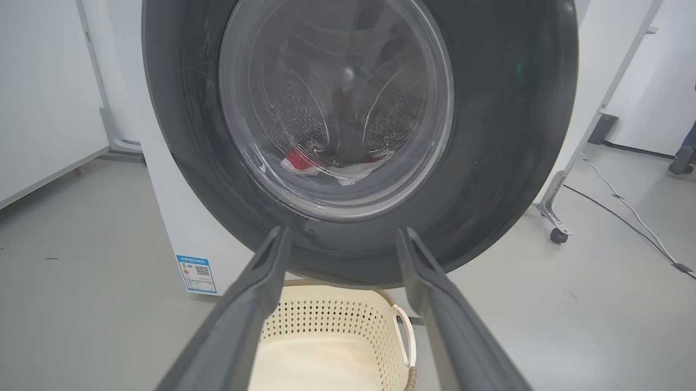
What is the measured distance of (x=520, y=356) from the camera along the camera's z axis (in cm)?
56.4

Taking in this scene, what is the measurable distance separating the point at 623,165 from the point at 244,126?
2.839 m

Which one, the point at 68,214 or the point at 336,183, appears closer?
the point at 336,183

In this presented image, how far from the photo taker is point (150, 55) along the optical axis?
1.033ft

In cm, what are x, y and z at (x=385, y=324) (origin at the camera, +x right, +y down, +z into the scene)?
(6.7, 21.1, 48.5)

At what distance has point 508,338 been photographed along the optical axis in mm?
600

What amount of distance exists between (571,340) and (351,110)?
73.3 cm

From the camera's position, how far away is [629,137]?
8.050 ft

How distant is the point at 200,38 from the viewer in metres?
0.314

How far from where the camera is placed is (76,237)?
0.693 meters

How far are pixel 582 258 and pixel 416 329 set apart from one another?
28.86 inches

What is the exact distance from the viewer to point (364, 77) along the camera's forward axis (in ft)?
1.236

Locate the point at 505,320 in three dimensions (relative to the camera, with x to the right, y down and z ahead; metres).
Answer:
(0.387, 0.274, 0.645)

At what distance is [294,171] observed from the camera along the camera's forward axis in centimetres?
44.3

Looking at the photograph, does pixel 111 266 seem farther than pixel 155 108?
Yes

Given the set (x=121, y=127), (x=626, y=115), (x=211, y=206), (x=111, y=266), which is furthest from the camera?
(x=626, y=115)

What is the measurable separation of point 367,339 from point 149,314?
0.459 metres

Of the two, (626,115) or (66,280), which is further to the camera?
(626,115)

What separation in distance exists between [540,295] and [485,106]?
2.201 ft

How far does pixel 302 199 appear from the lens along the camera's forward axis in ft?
1.336

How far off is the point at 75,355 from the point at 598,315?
119.2 cm

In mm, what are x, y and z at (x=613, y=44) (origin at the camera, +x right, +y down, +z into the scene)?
(755, -472, 709)

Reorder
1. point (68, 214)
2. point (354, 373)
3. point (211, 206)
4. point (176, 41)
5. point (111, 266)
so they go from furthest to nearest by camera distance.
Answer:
1. point (68, 214)
2. point (111, 266)
3. point (354, 373)
4. point (211, 206)
5. point (176, 41)
